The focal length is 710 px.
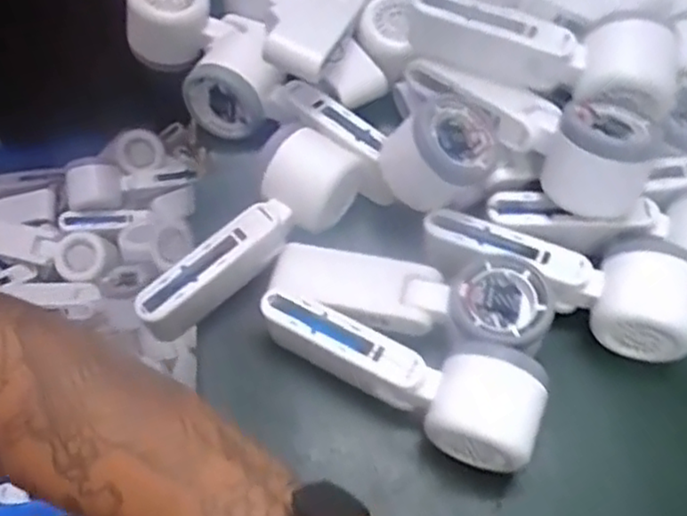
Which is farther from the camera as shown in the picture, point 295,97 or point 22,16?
point 22,16

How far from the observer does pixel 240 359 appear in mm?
447

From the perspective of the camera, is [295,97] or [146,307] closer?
[146,307]

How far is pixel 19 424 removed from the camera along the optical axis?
1.005ft

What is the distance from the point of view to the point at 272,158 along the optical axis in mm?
441

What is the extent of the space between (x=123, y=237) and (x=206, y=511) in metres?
0.503

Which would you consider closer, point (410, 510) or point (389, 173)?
point (410, 510)

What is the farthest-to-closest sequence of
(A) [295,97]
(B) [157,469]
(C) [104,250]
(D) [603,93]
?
(C) [104,250] → (A) [295,97] → (D) [603,93] → (B) [157,469]

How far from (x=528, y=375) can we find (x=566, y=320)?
2.84 inches

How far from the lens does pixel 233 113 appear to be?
483 millimetres

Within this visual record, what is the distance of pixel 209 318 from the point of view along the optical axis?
1.450 feet

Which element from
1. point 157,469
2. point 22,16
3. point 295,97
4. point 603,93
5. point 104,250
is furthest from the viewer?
point 104,250

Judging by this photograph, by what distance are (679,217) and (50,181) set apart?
0.670 metres

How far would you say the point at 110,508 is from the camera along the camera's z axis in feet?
0.988

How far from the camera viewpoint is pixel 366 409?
1.367ft

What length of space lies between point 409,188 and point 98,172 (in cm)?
43.7

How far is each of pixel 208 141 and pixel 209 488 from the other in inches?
10.88

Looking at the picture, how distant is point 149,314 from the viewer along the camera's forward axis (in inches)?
15.95

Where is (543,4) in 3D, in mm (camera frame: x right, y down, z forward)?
(134, -170, 478)

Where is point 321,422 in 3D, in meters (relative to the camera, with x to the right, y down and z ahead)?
(-0.013, 0.097, 0.419)

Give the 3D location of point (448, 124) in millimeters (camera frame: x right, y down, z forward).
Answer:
(62, -79, 419)

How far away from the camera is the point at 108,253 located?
2.509ft

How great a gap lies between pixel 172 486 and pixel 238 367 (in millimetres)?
154
